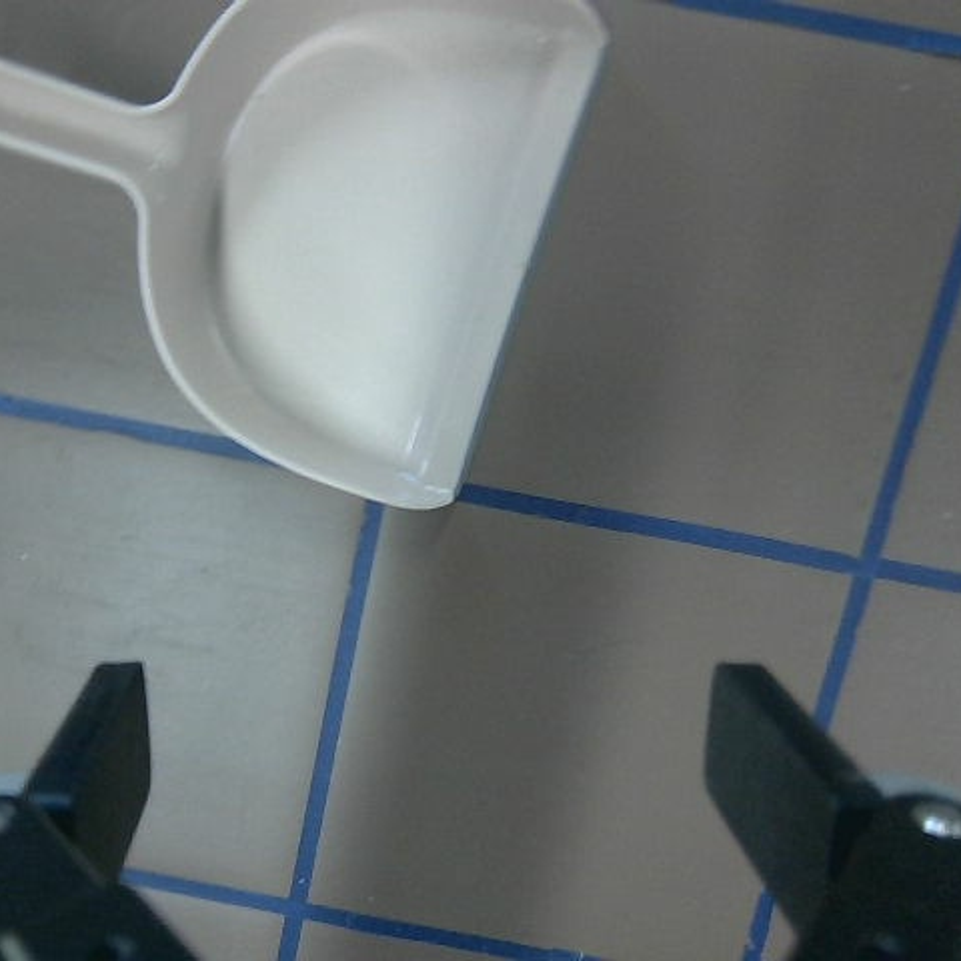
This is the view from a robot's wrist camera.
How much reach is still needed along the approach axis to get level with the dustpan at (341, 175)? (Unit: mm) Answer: About 301mm.
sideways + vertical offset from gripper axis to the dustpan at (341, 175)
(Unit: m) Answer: Left by 0.027m; up by 0.118m.
